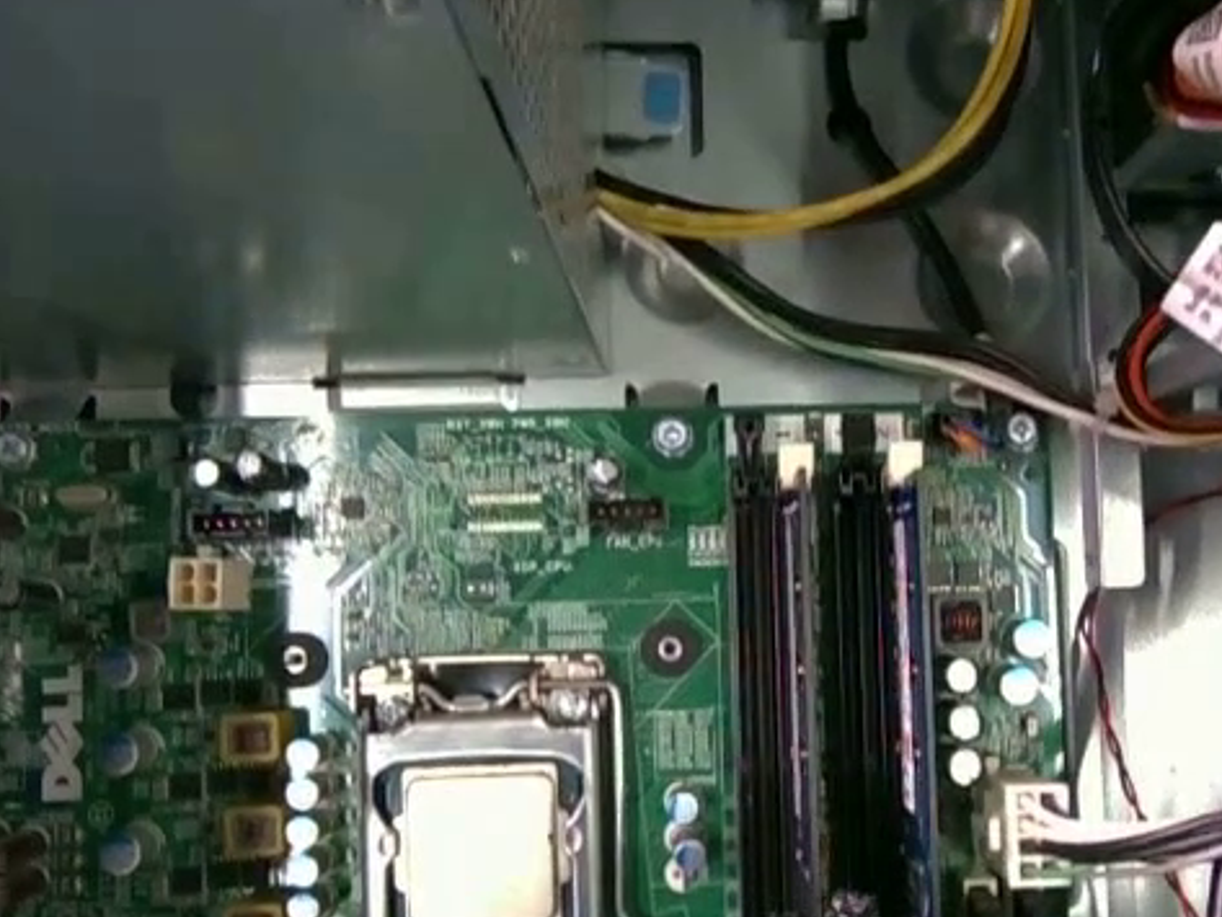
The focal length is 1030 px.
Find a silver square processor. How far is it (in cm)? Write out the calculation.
Position in the image: (481, 827)
Opposite edges: (398, 853), (561, 848)
Apparent size = √((561 - 398)² + (853 - 848)²) = 163 px
Actual size ≈ 3.2 cm
Distance from the camera = focal length × actual size / apparent size = 1030 × 3.2 / 163 = 20.2 cm
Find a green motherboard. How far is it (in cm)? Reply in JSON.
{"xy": [241, 659], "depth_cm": 20.5}
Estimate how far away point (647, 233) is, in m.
0.20
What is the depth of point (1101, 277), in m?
0.23
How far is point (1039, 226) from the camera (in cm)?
22.8
